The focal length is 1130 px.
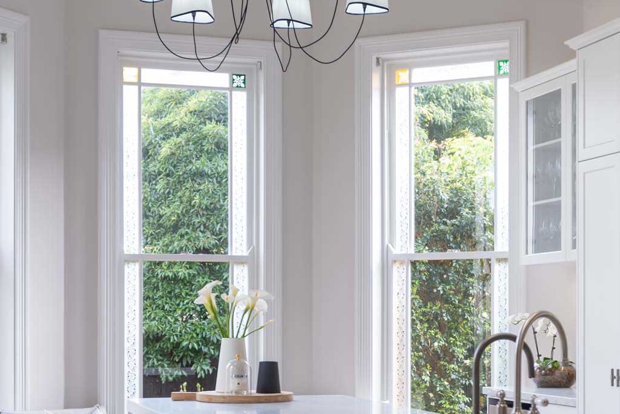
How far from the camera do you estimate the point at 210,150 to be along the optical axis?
7365 mm

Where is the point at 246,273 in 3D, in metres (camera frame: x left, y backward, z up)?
(0.41, -7.35, -0.44)

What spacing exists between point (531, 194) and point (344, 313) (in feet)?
5.14

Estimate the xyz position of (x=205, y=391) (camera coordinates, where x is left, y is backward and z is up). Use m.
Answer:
(0.53, -5.68, -0.93)

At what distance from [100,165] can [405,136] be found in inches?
75.4

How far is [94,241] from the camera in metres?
6.98

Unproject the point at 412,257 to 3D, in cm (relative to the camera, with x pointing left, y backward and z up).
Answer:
(-65, -714, -32)

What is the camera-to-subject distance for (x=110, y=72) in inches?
280

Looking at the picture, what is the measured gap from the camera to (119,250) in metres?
7.04

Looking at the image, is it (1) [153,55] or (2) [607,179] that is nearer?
(2) [607,179]

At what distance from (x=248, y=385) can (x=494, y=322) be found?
2115 mm

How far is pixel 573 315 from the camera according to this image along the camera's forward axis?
6462 mm

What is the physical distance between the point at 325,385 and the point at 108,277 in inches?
60.4

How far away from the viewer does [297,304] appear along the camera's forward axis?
24.0 feet

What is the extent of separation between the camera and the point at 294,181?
7.39m

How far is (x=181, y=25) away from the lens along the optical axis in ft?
23.7

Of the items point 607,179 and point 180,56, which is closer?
point 607,179

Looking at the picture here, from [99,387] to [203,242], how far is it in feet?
3.72

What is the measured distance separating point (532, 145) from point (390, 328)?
1.61 meters

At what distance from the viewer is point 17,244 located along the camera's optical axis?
6.62 m

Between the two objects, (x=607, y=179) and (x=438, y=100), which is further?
(x=438, y=100)
